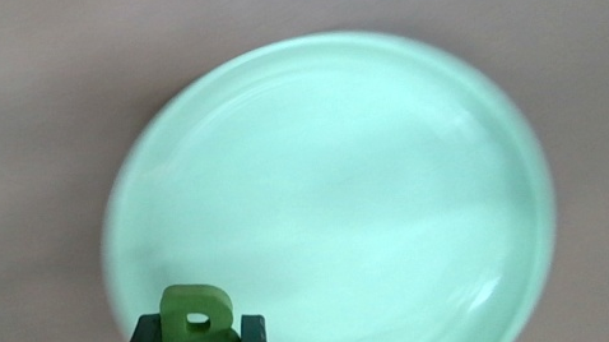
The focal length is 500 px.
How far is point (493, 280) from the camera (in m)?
0.238
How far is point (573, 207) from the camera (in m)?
0.243
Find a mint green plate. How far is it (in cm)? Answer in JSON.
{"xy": [351, 181], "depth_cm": 23.5}
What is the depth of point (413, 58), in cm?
20.2
